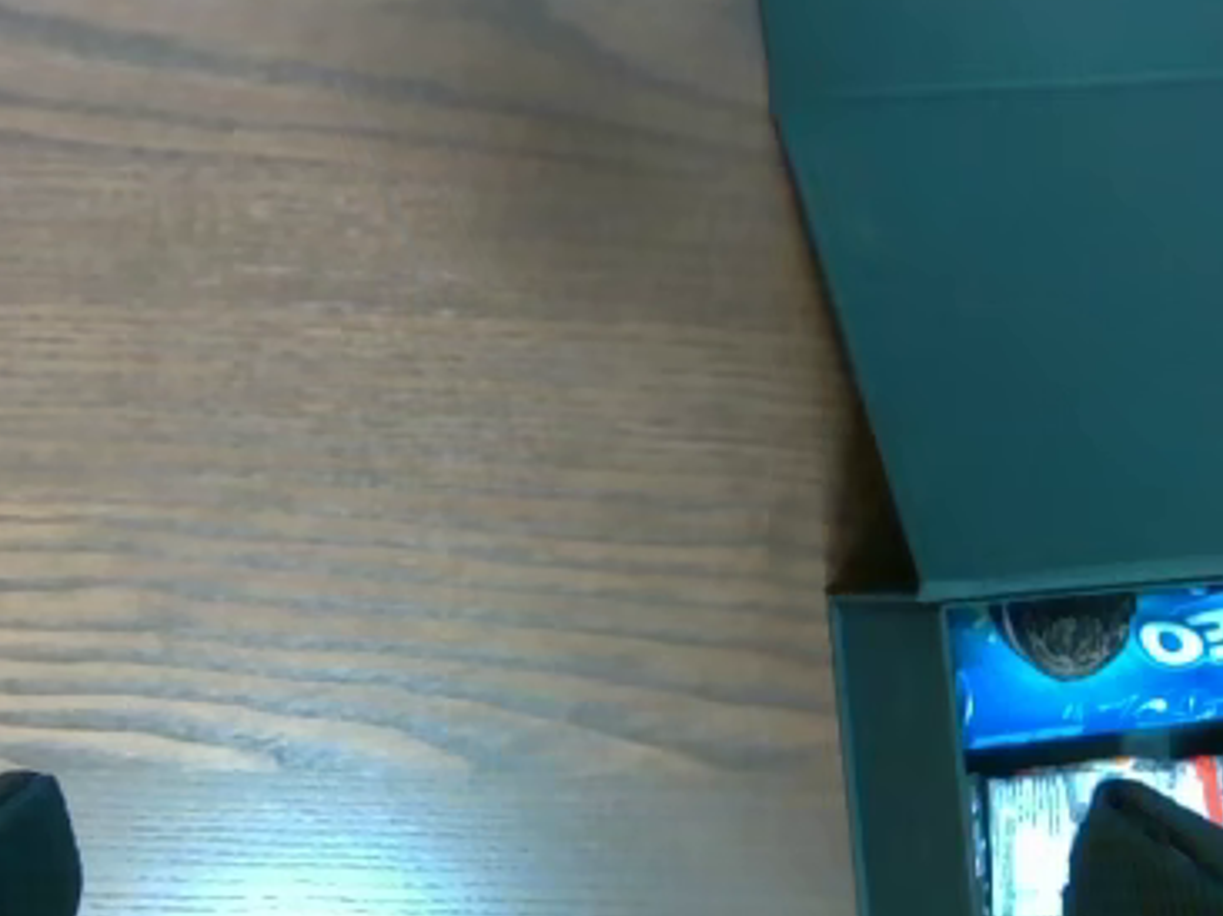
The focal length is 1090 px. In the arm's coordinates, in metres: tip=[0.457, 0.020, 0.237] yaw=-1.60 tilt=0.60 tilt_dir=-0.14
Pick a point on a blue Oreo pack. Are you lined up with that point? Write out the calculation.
Blue Oreo pack: at (1101, 663)
Where the gripper would land if lowered straight down: (503, 668)
Gap right in the image ≈ 0.166 m
Gap up in the image ≈ 0.005 m
Image right, in the arm's axes = (cos(yaw), sin(yaw)) = (cos(-1.60), sin(-1.60)) = (-0.029, -1.000)
Image up, in the arm's axes = (-sin(yaw), cos(yaw)) = (1.000, -0.029)
Move = gap right × image right + gap up × image up = 0.166 × (-0.029, -1.000) + 0.005 × (1.000, -0.029) = (0.000, -0.166) m
Target = tip + move = (0.457, 0.020) + (0.000, -0.166) = (0.457, -0.146) m
Length of the move = √(0.000² + (-0.166)²) = 0.166 m
Lined up (within 0.02 m)? 0.166 ≥ 0.02, so no
